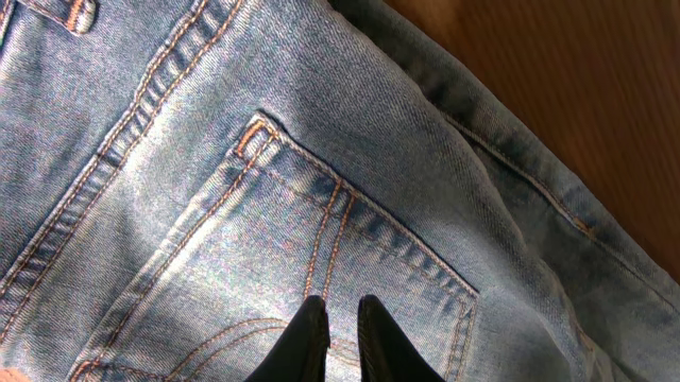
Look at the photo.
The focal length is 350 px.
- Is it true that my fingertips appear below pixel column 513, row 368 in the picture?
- no
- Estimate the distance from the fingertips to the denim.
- 1.9 inches
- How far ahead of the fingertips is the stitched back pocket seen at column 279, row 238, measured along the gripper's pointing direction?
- 1.0 inches
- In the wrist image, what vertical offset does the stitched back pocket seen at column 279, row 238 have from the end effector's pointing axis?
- 0.3 inches up
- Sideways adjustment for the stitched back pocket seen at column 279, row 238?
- 0.8 inches left
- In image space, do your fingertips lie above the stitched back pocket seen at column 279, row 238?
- no
